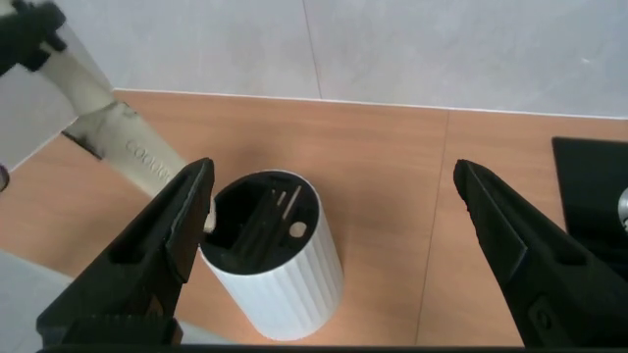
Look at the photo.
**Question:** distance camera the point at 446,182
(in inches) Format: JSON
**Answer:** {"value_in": 23.9}

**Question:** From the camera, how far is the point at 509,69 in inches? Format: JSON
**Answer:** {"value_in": 22.9}

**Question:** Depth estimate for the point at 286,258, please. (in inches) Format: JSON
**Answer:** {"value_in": 13.5}

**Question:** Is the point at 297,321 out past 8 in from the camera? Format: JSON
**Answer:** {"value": true}

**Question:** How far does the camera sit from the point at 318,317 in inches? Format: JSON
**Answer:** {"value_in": 17.3}

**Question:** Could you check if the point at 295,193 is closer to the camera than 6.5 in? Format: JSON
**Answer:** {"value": false}

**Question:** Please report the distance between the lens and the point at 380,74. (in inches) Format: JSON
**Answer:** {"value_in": 26.7}

